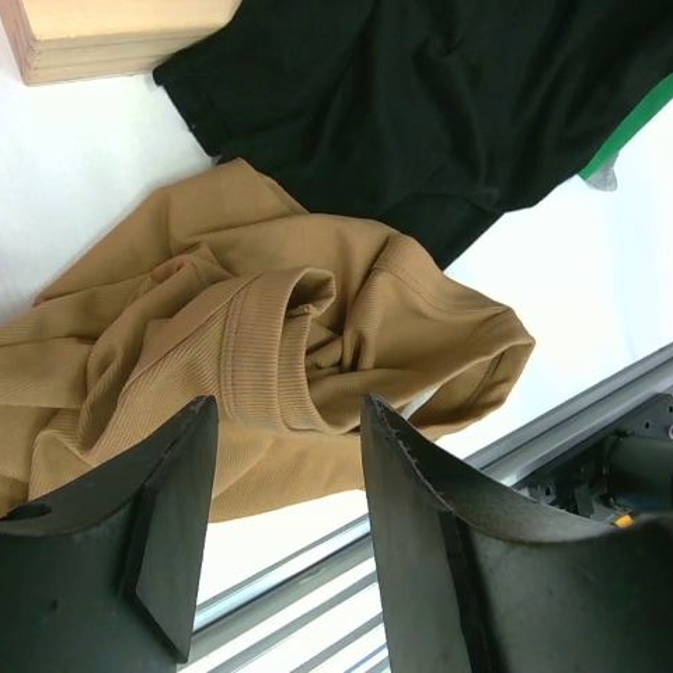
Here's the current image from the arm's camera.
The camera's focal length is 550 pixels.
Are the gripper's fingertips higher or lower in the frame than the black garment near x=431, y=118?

In the frame, the gripper's fingertips appear lower than the black garment near x=431, y=118.

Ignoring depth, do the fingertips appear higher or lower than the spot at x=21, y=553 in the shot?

In the shot, the fingertips appear higher than the spot at x=21, y=553.

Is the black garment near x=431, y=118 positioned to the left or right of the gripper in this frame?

From what I can see, right.

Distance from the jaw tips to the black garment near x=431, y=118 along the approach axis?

Still 0.227 m.

